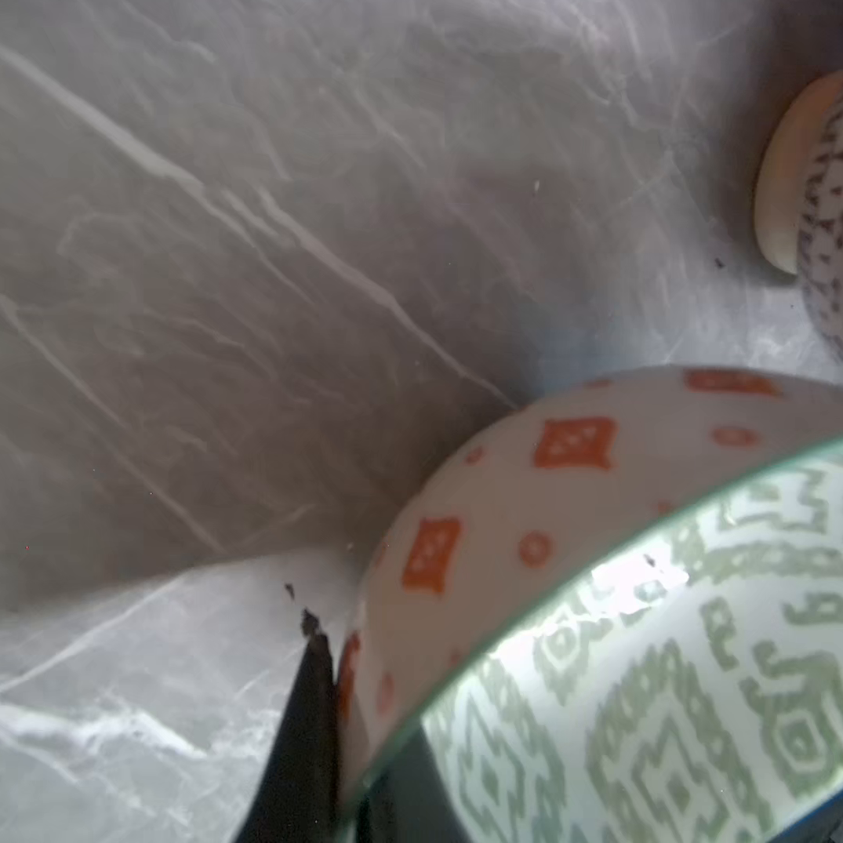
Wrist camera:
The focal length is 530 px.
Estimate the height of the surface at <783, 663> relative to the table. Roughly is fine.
About 4 cm.
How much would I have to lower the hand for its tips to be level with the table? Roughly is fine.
About 3 cm.
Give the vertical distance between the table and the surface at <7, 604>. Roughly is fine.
About 0 cm.
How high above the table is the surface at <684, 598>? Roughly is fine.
About 3 cm.
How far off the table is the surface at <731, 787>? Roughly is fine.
About 5 cm.
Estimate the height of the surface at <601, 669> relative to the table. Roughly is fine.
About 3 cm.
